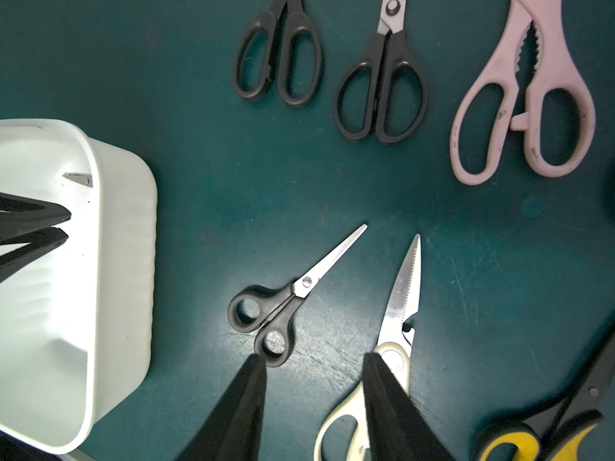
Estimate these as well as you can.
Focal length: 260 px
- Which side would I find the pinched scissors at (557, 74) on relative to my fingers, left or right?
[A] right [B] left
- A
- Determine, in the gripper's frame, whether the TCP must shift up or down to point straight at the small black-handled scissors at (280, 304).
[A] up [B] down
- B
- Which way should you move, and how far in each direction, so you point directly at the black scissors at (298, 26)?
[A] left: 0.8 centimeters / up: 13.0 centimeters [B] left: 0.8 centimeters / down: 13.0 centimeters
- A
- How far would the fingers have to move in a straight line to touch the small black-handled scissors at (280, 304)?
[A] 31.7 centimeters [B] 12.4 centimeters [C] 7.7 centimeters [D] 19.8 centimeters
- B
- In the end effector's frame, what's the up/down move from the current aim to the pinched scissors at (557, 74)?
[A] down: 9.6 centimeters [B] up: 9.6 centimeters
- B
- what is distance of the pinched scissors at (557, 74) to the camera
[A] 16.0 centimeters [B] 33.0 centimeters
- A
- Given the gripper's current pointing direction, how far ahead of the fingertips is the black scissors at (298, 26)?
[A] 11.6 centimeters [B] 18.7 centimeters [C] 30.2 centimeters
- B
